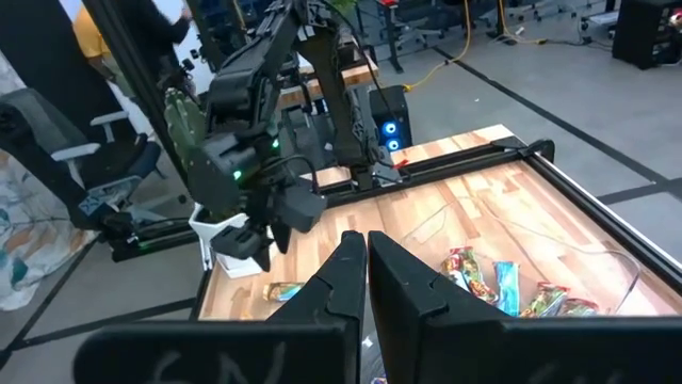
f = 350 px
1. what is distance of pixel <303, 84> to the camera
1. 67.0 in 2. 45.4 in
1.
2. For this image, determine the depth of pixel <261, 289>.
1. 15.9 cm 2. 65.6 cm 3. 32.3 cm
2.
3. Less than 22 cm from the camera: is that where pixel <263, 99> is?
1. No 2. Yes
1.
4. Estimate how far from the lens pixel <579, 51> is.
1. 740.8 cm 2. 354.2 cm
2.
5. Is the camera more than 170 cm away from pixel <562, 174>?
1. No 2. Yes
1.
